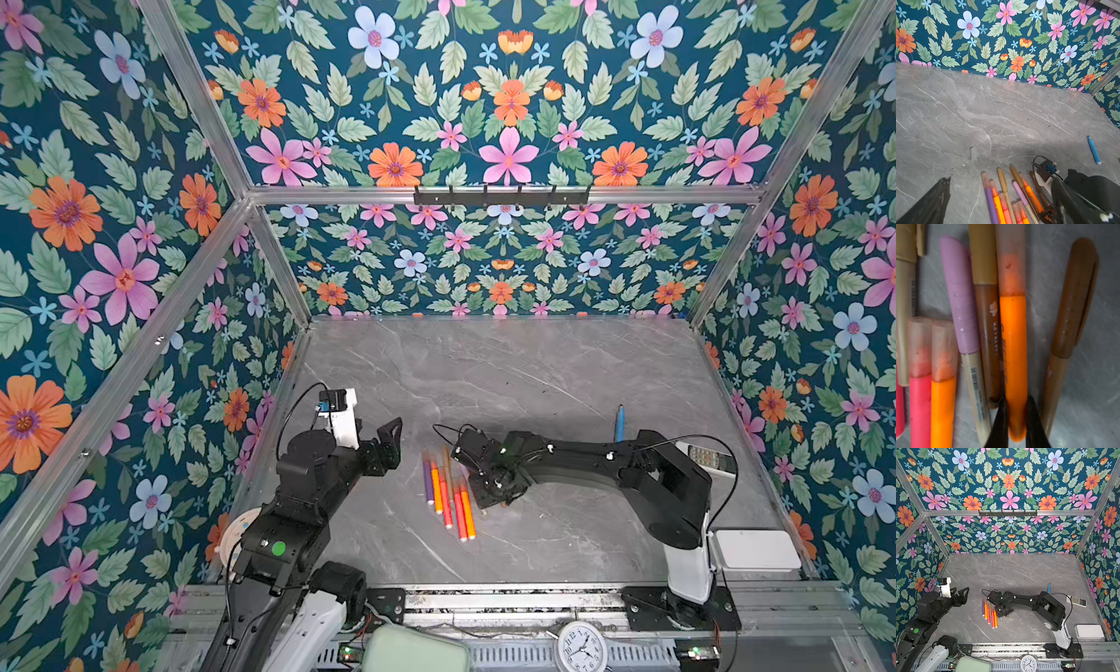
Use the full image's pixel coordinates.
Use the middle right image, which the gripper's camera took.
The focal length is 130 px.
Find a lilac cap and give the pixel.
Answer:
[960, 298]

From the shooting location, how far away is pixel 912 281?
0.255 ft

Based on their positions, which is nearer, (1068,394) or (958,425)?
(1068,394)

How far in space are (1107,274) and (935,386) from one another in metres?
0.125

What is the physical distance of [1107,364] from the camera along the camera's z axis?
0.269 ft

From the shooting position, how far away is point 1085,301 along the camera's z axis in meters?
0.068

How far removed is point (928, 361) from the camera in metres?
0.088

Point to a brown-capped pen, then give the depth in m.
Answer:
(1072,311), 0.065 m

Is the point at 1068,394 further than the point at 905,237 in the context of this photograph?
Yes

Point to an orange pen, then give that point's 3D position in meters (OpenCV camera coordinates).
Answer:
(1013, 340), at (0.003, 0.002, 0.070)

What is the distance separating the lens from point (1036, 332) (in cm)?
8.2

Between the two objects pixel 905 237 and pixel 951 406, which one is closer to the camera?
pixel 905 237

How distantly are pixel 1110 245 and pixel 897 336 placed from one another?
5.37 inches

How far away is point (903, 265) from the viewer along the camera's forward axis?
7.3cm

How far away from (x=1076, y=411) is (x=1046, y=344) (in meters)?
0.057

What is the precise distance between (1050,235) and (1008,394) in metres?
0.091

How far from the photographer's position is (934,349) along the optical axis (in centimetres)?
8.4

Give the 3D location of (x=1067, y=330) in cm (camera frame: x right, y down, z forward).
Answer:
(3.3, -0.3, 6.9)

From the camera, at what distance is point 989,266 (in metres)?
0.064

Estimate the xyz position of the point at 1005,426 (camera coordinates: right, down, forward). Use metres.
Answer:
(-0.001, 0.048, 0.072)
